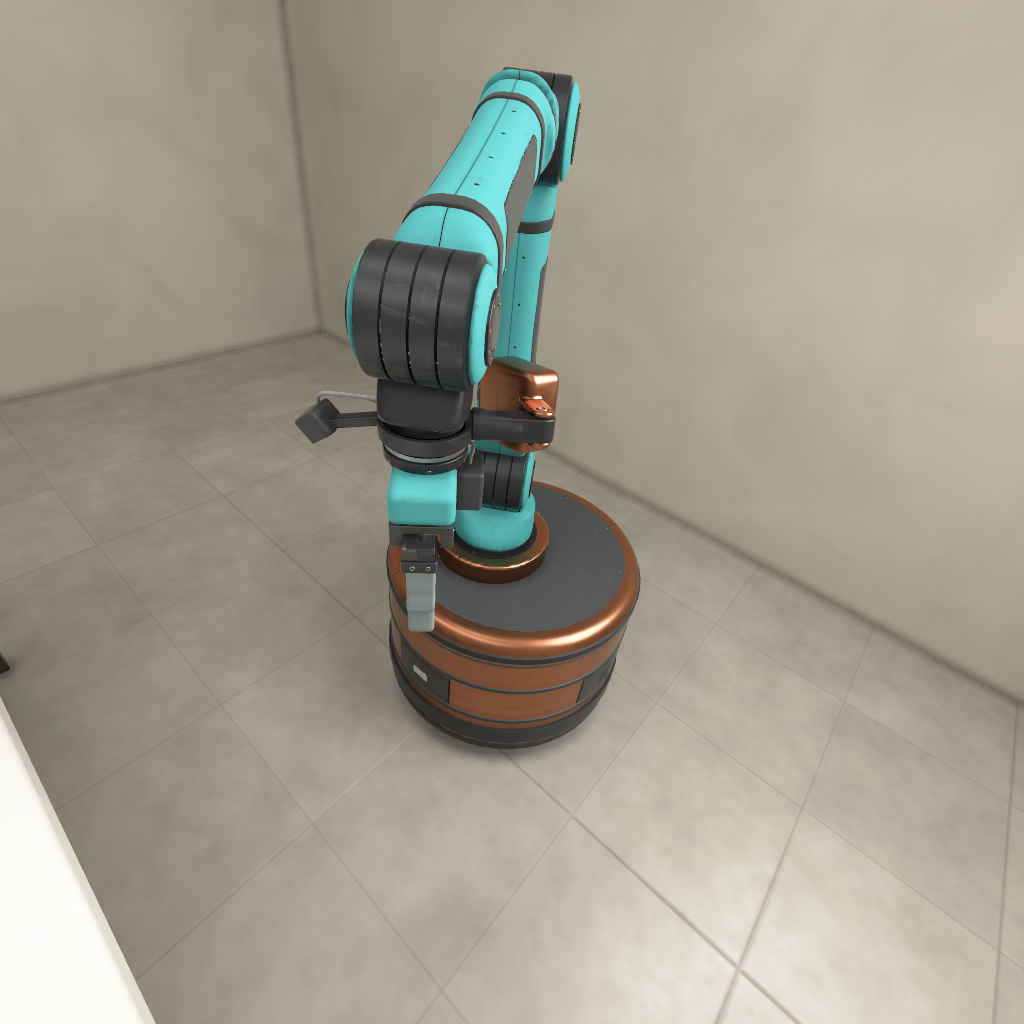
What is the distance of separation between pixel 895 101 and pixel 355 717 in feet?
6.436

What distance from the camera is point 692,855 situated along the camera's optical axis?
3.828 feet

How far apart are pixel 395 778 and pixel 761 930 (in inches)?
32.37

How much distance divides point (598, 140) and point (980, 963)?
230.4 cm

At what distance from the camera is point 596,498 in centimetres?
218.5

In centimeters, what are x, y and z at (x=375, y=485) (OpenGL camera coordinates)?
(-54.0, 10.5, -209.6)

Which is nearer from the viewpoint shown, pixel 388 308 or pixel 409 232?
pixel 388 308

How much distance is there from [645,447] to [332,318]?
82.63 inches

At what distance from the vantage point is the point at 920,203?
1.282 m

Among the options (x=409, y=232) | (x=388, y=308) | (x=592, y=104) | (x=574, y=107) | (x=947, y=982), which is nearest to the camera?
(x=388, y=308)

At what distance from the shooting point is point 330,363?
9.580 ft

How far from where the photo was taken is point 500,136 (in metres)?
0.445

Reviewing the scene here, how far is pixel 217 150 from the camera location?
244.2 centimetres

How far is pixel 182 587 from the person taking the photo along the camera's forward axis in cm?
159.9

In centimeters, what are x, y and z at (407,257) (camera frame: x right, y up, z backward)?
(-6.0, 14.7, -30.6)

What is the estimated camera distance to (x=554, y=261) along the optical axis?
6.571 feet

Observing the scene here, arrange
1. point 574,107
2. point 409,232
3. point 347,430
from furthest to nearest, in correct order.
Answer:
point 347,430
point 574,107
point 409,232

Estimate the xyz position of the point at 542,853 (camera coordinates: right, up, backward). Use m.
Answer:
(0.066, -0.733, -1.139)

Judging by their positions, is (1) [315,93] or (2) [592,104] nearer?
(2) [592,104]

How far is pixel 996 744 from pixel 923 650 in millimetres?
312

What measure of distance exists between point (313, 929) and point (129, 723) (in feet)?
2.174

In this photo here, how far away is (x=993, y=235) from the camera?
122.4 centimetres

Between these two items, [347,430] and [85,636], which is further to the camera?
[347,430]
